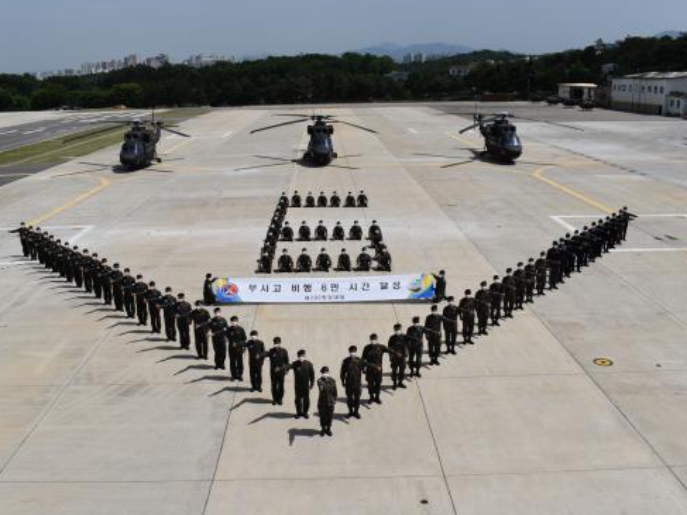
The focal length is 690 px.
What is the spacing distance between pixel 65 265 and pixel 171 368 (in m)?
8.04

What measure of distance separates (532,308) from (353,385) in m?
7.63

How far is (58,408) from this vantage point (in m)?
12.8

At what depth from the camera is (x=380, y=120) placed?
7872cm

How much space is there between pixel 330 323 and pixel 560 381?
564cm

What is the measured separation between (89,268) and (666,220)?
22.0 metres

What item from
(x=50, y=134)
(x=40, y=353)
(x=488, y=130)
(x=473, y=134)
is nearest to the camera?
(x=40, y=353)

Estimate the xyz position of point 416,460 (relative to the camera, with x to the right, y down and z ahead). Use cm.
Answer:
(116, 323, 1100)

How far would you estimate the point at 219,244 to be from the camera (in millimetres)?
24588

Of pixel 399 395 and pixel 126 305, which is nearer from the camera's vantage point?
pixel 399 395

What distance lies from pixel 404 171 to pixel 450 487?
104ft

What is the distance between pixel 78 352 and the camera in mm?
15463

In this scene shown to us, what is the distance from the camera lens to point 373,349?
12.9m

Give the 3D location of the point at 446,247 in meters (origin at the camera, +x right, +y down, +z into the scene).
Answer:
(3.54, -0.34, 23.95)

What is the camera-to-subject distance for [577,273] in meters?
21.2

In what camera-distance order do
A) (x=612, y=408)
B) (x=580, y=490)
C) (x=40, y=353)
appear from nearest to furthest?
(x=580, y=490) < (x=612, y=408) < (x=40, y=353)

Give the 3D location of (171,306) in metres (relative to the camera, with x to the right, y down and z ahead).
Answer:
(-3.94, 1.13, 15.66)

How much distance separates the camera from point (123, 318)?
17677mm

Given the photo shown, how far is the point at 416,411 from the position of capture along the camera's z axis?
12.7 meters

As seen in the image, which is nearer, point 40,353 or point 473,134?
point 40,353

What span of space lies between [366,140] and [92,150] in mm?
22204

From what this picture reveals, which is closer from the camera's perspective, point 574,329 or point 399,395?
point 399,395

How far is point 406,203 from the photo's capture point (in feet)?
103
